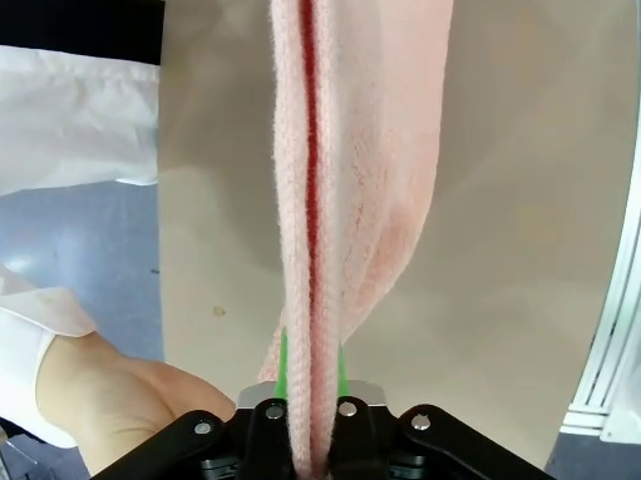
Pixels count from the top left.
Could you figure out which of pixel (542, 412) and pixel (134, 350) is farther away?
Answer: pixel (134, 350)
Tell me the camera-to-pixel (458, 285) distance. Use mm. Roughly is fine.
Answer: 515 mm
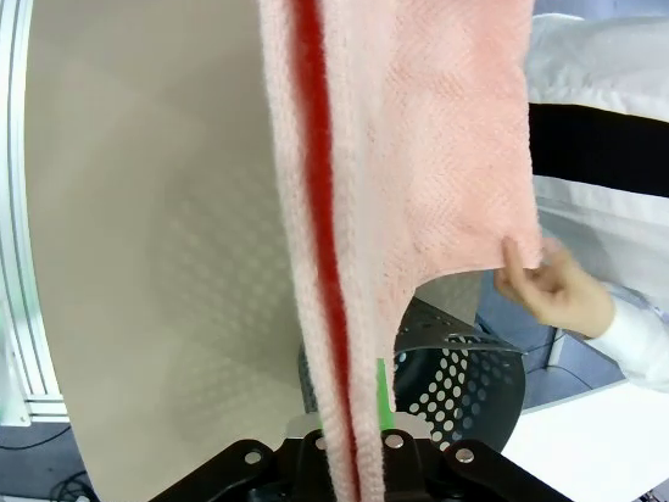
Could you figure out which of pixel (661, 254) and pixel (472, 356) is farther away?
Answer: pixel (472, 356)
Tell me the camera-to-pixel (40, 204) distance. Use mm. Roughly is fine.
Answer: 426 mm
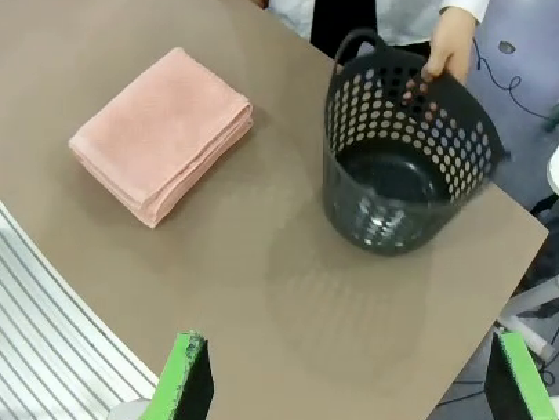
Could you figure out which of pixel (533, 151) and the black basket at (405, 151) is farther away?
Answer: pixel (533, 151)
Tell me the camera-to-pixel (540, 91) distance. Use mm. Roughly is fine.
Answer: 1976 mm
